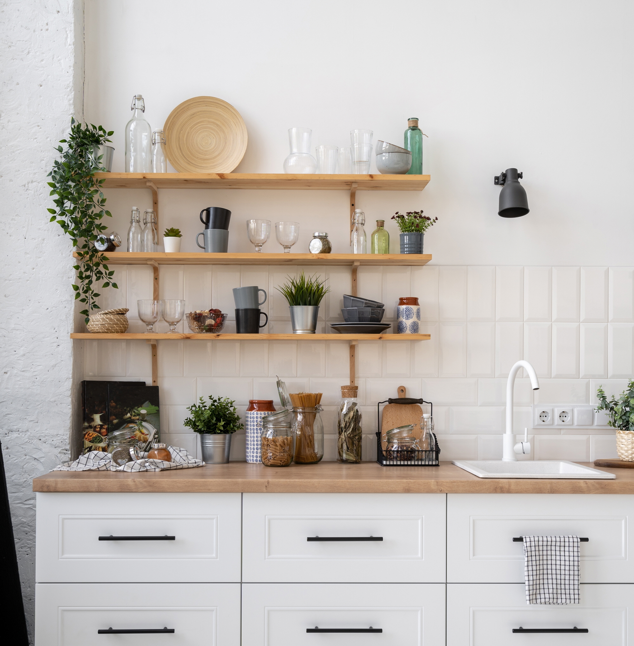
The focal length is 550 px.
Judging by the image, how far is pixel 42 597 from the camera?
5.72 ft

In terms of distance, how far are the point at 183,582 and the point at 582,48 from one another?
2616 millimetres

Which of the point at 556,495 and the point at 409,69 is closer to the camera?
the point at 556,495

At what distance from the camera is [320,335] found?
2.13 metres

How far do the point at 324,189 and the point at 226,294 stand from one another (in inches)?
24.0

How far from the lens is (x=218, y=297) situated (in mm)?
2326

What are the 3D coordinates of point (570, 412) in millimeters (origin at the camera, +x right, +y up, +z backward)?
(1061, -376, -2305)

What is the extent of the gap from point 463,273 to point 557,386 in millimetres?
618

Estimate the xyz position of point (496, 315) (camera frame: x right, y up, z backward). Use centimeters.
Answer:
(76, 3, -234)

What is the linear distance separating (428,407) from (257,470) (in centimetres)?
78

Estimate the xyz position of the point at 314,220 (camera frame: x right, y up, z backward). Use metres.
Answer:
(-0.01, 0.44, -2.35)

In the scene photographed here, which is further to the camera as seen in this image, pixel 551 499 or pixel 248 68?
pixel 248 68

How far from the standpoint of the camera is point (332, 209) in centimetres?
235

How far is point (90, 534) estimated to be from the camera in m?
1.77

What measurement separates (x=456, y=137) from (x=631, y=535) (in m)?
1.65

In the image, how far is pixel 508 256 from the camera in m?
2.35

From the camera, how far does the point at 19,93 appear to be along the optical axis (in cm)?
219

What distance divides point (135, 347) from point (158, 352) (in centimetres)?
10

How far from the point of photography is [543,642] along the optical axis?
1.76 m

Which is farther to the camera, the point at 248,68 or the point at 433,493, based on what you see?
the point at 248,68

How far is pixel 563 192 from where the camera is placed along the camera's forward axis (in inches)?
93.0
